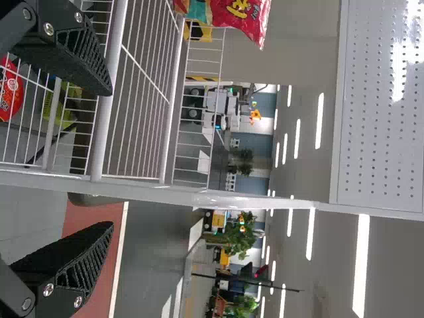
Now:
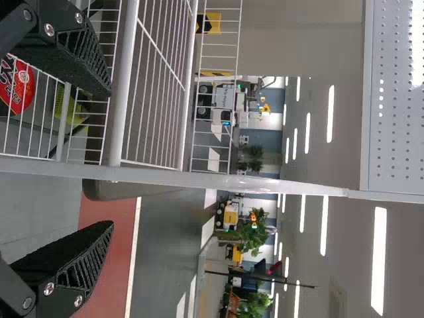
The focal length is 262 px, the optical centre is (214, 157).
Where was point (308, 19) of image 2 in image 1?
[296, 31]
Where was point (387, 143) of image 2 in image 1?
[356, 158]
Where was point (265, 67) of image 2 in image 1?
[255, 75]
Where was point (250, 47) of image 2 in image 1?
[240, 55]
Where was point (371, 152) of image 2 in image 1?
[341, 167]
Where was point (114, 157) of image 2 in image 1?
[97, 173]
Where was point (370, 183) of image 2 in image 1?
[338, 197]
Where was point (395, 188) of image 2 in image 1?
[361, 202]
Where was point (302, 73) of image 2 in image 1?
[291, 82]
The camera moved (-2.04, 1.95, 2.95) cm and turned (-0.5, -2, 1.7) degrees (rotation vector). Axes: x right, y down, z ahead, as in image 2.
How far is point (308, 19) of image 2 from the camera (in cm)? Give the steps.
Match in image 1: (296, 31)
Lens distortion: small
Corrected for the turn = (296, 31) rotated by (0.5, 2, -1.7) degrees = (303, 24)
Shift in x = 303 − 308 = -5 px, too small to triangulate
Depth by eye ≈ 153.7 cm
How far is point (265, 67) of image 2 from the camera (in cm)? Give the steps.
Match in image 1: (255, 75)
Lens distortion: small
Corrected for the turn = (255, 75) rotated by (0.5, 2, -1.7) degrees = (262, 71)
Shift in y = 71 − 67 = 4 px, too small to triangulate
Depth by eye ≈ 214.3 cm
